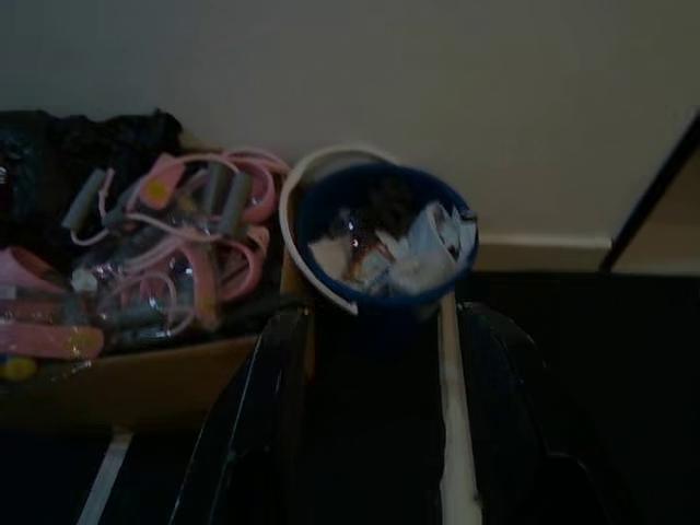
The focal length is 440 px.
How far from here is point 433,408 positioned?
31.33 inches

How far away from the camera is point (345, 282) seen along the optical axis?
2.342 feet

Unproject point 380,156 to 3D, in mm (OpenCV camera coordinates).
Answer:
(53, -174, 775)

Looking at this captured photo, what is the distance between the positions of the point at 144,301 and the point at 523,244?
0.70m

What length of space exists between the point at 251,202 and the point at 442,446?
20.29 inches

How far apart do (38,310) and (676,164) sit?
39.14 inches

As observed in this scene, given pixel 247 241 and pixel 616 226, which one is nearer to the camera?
pixel 247 241

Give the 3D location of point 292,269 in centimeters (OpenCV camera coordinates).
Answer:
(-8.2, 1.9, 64.2)

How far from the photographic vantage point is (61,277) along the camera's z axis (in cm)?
63.3

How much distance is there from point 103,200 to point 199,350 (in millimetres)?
274

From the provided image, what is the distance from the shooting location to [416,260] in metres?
0.68

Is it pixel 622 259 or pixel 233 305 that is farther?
pixel 622 259

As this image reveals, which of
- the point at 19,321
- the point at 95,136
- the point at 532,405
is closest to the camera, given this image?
the point at 532,405

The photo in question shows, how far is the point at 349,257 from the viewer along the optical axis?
2.438ft

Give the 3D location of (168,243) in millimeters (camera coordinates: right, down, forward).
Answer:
(-246, -18, 604)

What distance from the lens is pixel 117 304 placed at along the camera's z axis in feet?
1.92

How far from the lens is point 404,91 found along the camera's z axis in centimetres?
68.8

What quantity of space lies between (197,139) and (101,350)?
39.7 cm

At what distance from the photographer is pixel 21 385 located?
0.54 m

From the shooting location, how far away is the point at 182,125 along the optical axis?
76.2 cm

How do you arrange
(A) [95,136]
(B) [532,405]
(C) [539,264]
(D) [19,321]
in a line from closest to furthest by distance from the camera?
(B) [532,405], (D) [19,321], (A) [95,136], (C) [539,264]

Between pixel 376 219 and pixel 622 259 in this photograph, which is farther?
pixel 622 259

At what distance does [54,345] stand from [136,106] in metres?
0.41
